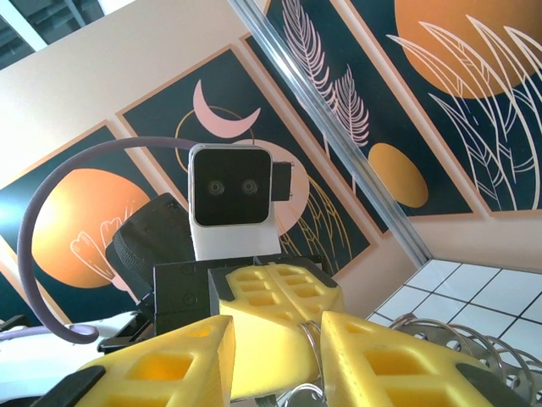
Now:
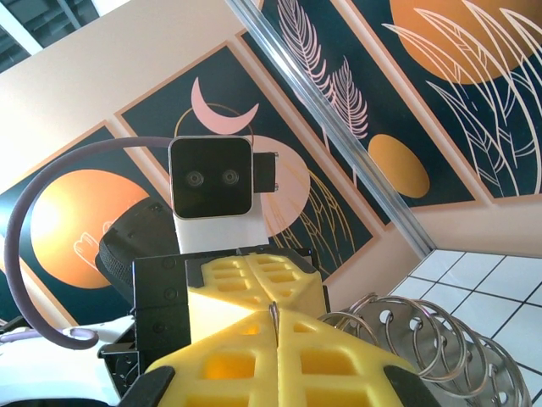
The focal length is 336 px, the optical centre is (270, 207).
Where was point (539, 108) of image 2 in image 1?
[540, 126]
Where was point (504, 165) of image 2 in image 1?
[503, 180]
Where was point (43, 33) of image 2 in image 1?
[46, 27]
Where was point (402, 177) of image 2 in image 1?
[401, 186]
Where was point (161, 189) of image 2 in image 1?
[159, 189]
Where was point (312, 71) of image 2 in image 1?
[315, 77]
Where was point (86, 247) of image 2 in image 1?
[83, 246]
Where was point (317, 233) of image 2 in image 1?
[314, 239]
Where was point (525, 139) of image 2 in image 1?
[524, 155]
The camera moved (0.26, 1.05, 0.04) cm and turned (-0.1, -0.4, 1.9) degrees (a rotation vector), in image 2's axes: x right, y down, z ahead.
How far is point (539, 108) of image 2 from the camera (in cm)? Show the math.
Match in image 1: (540, 126)
Lens distortion: small
Corrected for the turn = (540, 126) rotated by (0.1, 0.4, -1.9) degrees = (541, 116)
Shift in y = 116 - 108 = 8 px, too small to triangulate
Estimated depth ≈ 43.5 cm
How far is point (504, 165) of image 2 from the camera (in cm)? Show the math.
Match in image 1: (503, 180)
Lens distortion: small
Corrected for the turn = (503, 180) rotated by (0.1, 0.4, -1.9) degrees = (505, 171)
Shift in y = 171 - 165 = 6 px, too small to triangulate
Estimated depth ≈ 53.5 cm
